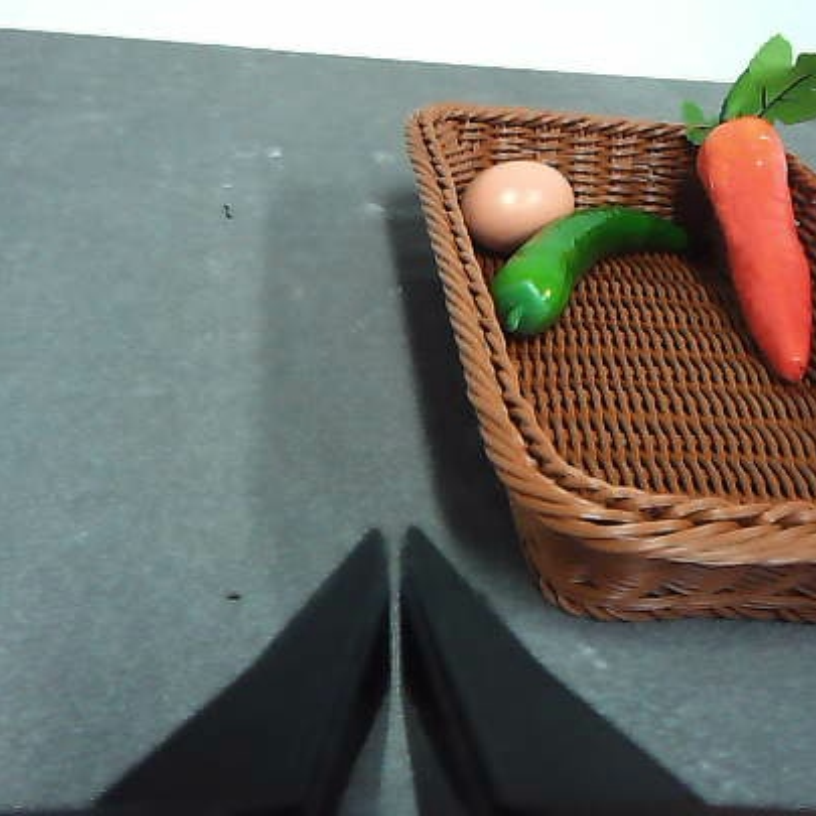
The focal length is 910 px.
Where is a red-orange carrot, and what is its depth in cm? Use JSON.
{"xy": [740, 156], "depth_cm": 43.2}
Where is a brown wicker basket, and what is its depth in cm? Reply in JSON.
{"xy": [659, 422], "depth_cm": 35.3}
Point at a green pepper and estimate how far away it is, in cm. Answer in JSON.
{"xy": [534, 283], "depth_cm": 37.1}
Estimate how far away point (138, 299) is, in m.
0.402
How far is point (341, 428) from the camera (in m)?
0.343
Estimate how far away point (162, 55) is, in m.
0.687
